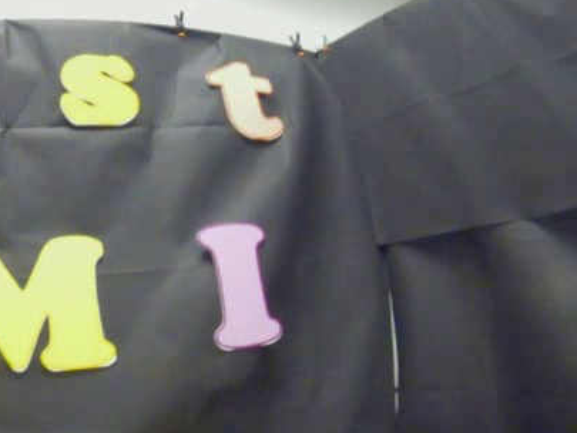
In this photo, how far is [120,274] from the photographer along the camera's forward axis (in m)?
0.853

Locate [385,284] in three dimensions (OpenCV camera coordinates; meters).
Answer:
(0.251, 0.173, 1.135)

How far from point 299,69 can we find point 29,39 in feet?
2.505

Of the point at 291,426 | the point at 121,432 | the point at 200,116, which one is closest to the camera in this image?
the point at 121,432

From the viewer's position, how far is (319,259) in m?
1.083

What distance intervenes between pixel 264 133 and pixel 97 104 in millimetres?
419

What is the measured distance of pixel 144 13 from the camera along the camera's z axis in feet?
4.096

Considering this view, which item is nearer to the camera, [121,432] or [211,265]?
[121,432]

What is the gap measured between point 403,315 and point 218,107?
2.407 ft

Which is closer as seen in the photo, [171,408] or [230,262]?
[171,408]

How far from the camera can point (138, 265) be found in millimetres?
881

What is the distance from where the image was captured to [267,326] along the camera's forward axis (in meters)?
0.932

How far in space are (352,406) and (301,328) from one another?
244 millimetres

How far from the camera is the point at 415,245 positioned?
109.5 cm

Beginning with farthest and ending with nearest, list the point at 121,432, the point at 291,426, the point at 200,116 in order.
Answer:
the point at 200,116 → the point at 291,426 → the point at 121,432

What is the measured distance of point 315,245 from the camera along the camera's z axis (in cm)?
109.3

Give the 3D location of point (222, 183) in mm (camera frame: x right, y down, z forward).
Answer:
(-147, -87, 1059)

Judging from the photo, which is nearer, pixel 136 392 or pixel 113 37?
pixel 136 392

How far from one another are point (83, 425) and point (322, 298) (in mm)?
612

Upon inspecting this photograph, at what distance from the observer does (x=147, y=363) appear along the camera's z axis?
0.788 meters

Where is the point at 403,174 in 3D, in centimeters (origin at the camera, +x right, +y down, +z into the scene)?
(30.7, -13.5, 115.0)

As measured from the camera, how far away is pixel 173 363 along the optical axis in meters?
0.810

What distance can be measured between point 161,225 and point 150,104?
1.242ft
